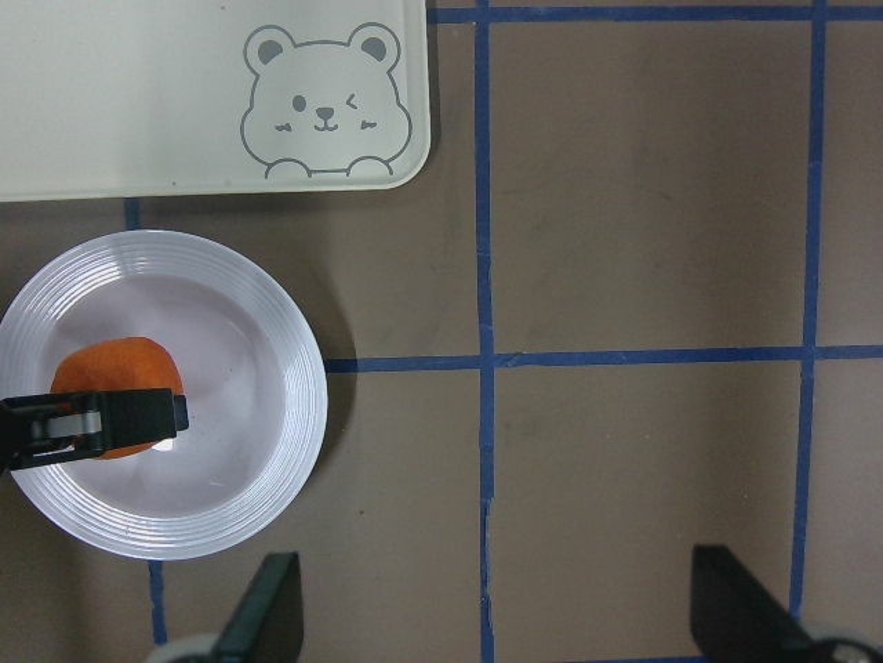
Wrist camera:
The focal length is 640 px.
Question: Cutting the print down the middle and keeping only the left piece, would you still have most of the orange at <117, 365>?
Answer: Yes.

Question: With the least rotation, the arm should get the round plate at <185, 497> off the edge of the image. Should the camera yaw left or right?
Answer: Right.

